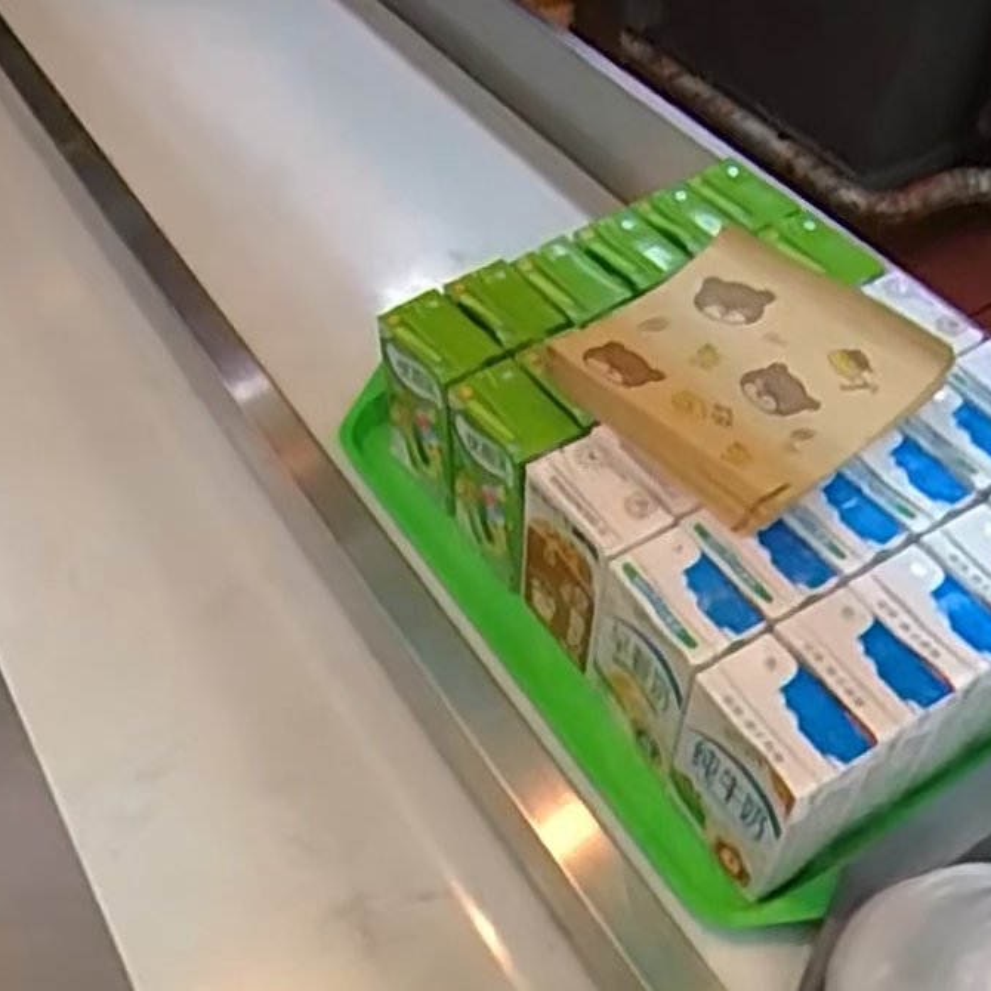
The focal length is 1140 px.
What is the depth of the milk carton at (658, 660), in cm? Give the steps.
Opposite edges: (714, 556), (608, 702)
Physical size ~ 8.3 cm
Size in the image = sqrt((714 - 608)**2 + (702 - 556)**2) = 180 px
Depth = focal length * physical size / size in the image = 1140 * 8.3 / 180 = 52.6 cm
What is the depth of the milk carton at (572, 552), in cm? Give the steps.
Opposite edges: (632, 456), (530, 611)
Physical size ~ 9.2 cm
Size in the image = sqrt((632 - 530)**2 + (611 - 456)**2) = 186 px
Depth = focal length * physical size / size in the image = 1140 * 9.2 / 186 = 56.4 cm
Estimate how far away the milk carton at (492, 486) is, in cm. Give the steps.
Opposite edges: (506, 358), (513, 586)
Physical size ~ 12.1 cm
Size in the image = sqrt((513 - 506)**2 + (586 - 358)**2) = 228 px
Depth = focal length * physical size / size in the image = 1140 * 12.1 / 228 = 60.5 cm
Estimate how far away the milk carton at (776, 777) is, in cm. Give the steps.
Opposite edges: (694, 680), (823, 820)
Physical size ~ 8.1 cm
Size in the image = sqrt((823 - 694)**2 + (820 - 680)**2) = 190 px
Depth = focal length * physical size / size in the image = 1140 * 8.1 / 190 = 48.6 cm
